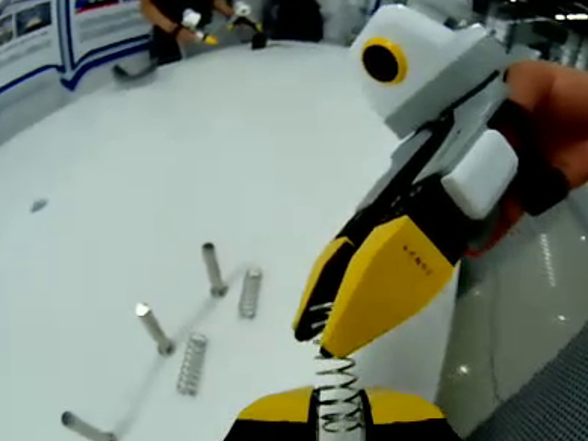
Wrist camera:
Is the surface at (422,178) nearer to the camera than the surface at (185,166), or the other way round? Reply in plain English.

Depth-wise, of the surface at (185,166) and the surface at (422,178), the nearer is the surface at (422,178).

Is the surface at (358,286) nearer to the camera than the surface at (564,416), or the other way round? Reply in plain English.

Depth-wise, of the surface at (564,416) and the surface at (358,286), the nearer is the surface at (358,286).

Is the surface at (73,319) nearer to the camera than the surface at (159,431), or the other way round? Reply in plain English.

Depth-wise, of the surface at (159,431) and the surface at (73,319), the nearer is the surface at (159,431).

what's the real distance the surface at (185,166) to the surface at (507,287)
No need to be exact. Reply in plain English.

As the crow flies, the surface at (185,166) to the surface at (507,287) is 18 inches.

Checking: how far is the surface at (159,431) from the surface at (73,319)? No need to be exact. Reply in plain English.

The straight-line distance between the surface at (159,431) and the surface at (73,319) is 6 inches.

